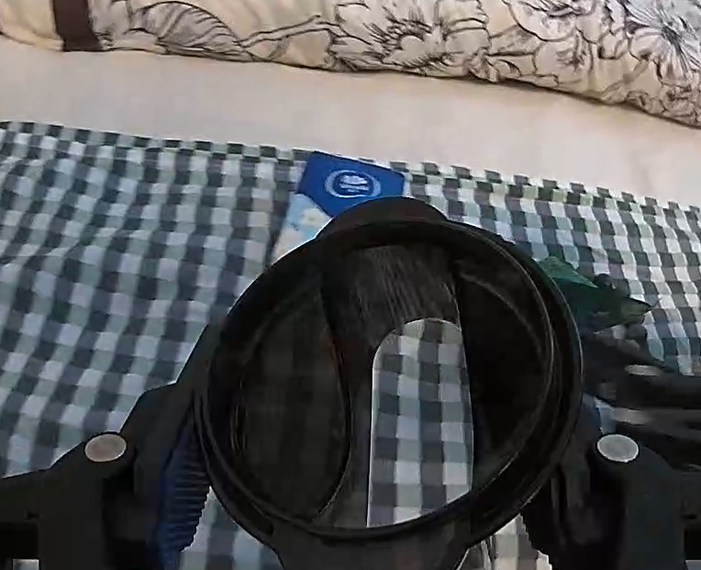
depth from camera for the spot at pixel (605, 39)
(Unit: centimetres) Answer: It's about 36.1cm away.
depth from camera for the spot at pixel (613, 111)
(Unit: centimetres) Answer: It's about 40.8cm away.
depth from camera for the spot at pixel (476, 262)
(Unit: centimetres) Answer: It's about 9.7cm away.
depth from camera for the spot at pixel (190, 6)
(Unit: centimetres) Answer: It's about 34.2cm away.
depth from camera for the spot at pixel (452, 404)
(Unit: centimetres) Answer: It's about 23.6cm away.
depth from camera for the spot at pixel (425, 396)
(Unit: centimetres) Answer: It's about 23.6cm away.
